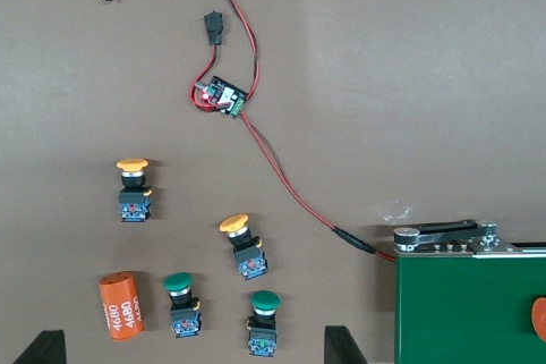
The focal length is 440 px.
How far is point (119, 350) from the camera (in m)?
0.621
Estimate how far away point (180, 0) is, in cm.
54.0
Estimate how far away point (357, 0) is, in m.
0.520
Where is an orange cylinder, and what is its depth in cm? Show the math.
Location: (117, 288)
Edges: (114, 272), (127, 339)
Size in pixels = √((127 − 114)² + (339 − 272)²) = 68 px
Actual size ≈ 8.8 cm
Depth = focal length × actual size / size in pixels = 440 × 8.8 / 68 = 56.9 cm
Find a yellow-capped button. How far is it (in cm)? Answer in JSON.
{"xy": [236, 222], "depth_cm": 54.9}
